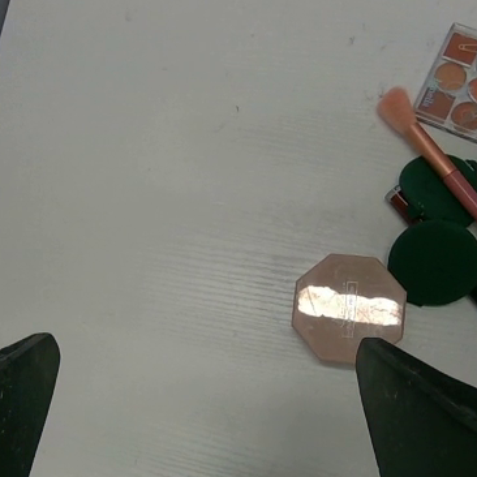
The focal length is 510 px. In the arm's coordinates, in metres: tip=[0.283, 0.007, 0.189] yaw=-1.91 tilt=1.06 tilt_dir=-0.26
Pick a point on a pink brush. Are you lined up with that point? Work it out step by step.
Pink brush: at (394, 107)
Spot straight below the gripper: (254, 364)
Error right in the image ≈ 0.091 m
Error up in the image ≈ 0.159 m
Image right, in the arm's axes = (cos(yaw), sin(yaw)) = (cos(-1.91), sin(-1.91)) = (-0.333, -0.943)
Image up, in the arm's axes = (-sin(yaw), cos(yaw)) = (0.943, -0.333)
Move = error right × image right + error up × image up = 0.091 × (-0.333, -0.943) + 0.159 × (0.943, -0.333) = (0.120, -0.139) m
Goal = tip + move = (0.283, 0.007) + (0.120, -0.139) = (0.403, -0.132) m
Distance to move = √(0.120² + (-0.139)²) = 0.184 m
Lined up (within 0.02 m)? 0.184 ≥ 0.02, so no
